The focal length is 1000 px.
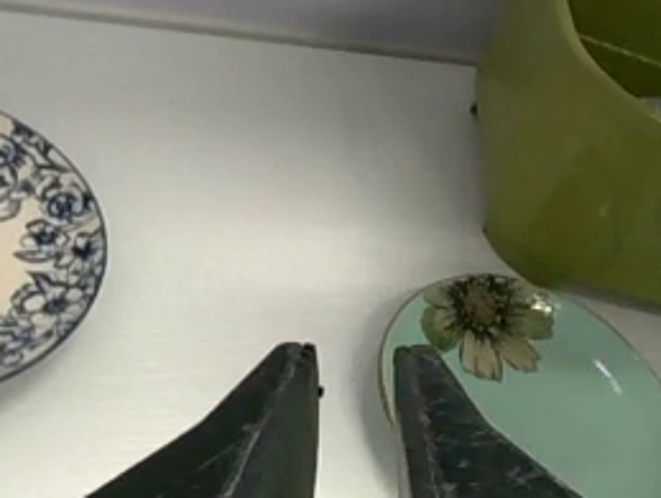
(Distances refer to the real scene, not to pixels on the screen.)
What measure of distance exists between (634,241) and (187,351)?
0.943 ft

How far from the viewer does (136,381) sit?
20.29 inches

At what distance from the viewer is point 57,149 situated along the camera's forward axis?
0.58 meters

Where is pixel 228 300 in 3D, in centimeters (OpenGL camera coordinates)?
(-5.7, -2.9, -57.1)

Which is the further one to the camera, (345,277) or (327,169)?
(327,169)

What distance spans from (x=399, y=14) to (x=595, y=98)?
0.28 meters

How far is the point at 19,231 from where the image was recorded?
0.55m

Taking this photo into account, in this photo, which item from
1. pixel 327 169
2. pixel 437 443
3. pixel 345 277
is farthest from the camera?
pixel 327 169

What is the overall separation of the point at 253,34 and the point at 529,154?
0.825 feet

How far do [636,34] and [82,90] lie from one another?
0.44m

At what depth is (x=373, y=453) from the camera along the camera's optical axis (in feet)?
1.75

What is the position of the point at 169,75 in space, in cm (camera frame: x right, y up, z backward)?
(-10.9, 11.8, -69.0)

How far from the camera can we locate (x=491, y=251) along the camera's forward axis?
0.68 meters

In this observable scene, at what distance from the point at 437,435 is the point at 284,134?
59.5cm

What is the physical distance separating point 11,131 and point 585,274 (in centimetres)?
36.8

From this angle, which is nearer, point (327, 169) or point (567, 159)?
point (567, 159)

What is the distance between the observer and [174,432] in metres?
0.50

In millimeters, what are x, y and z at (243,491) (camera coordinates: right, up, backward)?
(-8, -22, -91)

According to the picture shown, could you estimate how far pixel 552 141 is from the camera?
60.8 cm

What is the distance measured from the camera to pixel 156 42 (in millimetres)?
710

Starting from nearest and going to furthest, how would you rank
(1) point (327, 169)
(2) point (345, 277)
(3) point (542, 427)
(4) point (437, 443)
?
(4) point (437, 443)
(3) point (542, 427)
(2) point (345, 277)
(1) point (327, 169)

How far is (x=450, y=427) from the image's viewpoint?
0.345 feet
